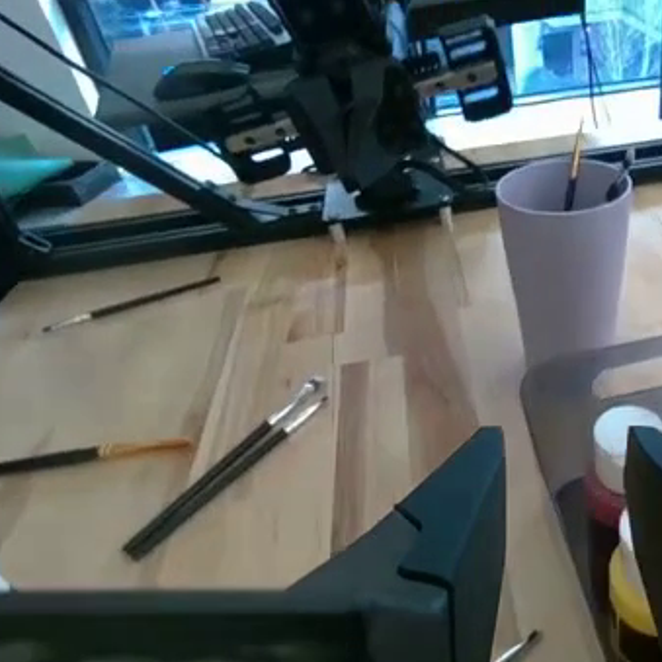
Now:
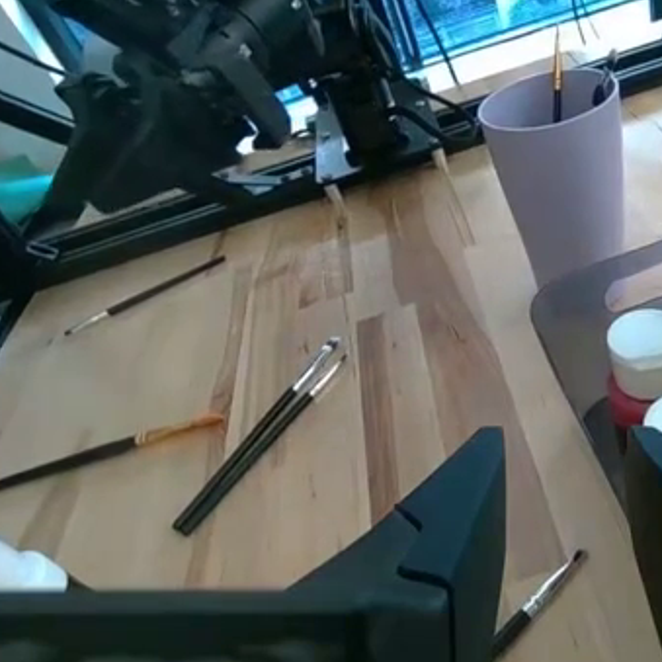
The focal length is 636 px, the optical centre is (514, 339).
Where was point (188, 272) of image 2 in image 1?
[180, 287]
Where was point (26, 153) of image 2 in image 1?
[26, 133]
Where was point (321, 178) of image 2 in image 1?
[327, 216]
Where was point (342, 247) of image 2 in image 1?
[338, 287]
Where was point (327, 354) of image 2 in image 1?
[308, 393]
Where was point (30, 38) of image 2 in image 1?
[58, 32]
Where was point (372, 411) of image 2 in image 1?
[345, 457]
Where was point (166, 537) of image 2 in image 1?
[114, 560]
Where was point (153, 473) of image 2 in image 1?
[111, 489]
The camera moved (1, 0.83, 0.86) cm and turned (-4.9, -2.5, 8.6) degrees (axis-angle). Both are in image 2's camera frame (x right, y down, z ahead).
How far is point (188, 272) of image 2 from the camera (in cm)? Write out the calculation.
Same point in image 1: (180, 287)
Lens distortion: small
Without the rotation = (180, 287) rotated by (4.9, 2.5, -8.6) degrees = (204, 282)
Parallax in x = 204 − 188 = 16 px
Pixels from centre = 204 − 514 = -310 px
Depth = (focal length × move right − pixels from centre × move ahead) / parallax = (636 × 1 − (-310) × 0.86) / 16 = (636 − (-266.6)) / 16 = 902.6 / 16 = 56.4 cm
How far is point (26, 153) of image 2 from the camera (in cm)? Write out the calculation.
Same point in image 1: (26, 133)
Lens distortion: too large to triangulate
Depth by eye ≈ 303.5 cm
